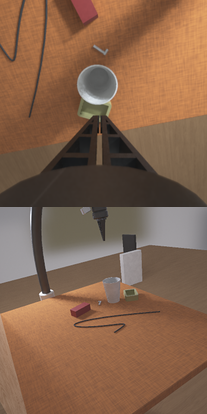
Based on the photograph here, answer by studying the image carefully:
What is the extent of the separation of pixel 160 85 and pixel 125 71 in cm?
11.7

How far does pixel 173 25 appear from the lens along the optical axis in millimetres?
376

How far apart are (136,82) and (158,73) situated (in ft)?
0.213

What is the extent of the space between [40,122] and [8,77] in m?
0.168

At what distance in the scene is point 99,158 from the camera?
156.0 cm

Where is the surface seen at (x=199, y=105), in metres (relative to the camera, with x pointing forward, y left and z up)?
(0.452, -0.303, -0.006)

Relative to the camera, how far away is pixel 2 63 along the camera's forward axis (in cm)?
40.9

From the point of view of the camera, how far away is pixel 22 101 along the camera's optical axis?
44.8 centimetres

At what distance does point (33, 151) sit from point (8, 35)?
56.63 inches

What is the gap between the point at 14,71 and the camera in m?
0.417

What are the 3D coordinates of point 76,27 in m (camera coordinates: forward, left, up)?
(0.378, 0.073, 0.203)

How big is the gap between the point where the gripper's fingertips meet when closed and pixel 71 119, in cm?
35.2

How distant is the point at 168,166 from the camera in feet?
5.242

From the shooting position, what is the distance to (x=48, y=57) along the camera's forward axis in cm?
40.3

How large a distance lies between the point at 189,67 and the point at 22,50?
18.82 inches

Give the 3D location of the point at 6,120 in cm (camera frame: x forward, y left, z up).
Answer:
(47.1, 32.5, -5.7)

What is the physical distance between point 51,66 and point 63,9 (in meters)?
0.151

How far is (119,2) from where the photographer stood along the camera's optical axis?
35.9 cm

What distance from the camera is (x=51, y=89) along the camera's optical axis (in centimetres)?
43.6
